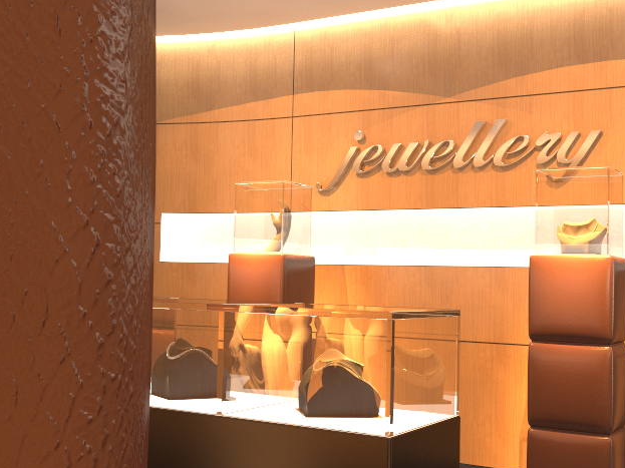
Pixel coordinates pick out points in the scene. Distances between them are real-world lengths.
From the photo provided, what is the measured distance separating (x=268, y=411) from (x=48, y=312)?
268cm

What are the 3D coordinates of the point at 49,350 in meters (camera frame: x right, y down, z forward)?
(-0.08, 0.03, 0.25)

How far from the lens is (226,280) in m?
7.12

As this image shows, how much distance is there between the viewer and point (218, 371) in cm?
298

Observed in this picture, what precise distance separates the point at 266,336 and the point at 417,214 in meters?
3.67

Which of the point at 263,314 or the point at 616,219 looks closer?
the point at 263,314

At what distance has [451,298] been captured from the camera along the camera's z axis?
6.27 meters

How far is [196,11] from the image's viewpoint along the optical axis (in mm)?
6609

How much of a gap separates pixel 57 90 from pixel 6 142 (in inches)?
0.9

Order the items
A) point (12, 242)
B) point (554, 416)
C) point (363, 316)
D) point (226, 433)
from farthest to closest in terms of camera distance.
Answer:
point (554, 416)
point (226, 433)
point (363, 316)
point (12, 242)

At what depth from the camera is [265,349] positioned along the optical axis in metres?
2.90

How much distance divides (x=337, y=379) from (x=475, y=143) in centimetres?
379

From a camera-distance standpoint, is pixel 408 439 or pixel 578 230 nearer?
pixel 408 439

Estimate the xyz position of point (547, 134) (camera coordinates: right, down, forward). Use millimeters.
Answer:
(1530, -650, 5984)

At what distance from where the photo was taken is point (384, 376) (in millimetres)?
2696

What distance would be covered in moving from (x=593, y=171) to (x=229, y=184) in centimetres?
303

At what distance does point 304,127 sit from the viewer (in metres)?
6.91

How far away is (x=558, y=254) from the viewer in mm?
5176

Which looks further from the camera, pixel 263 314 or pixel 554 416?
pixel 554 416

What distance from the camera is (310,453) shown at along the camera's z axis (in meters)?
2.79

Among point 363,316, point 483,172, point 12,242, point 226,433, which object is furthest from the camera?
point 483,172

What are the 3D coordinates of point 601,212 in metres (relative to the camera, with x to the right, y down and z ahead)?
(1.59, -0.12, 5.08)

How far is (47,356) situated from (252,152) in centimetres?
690
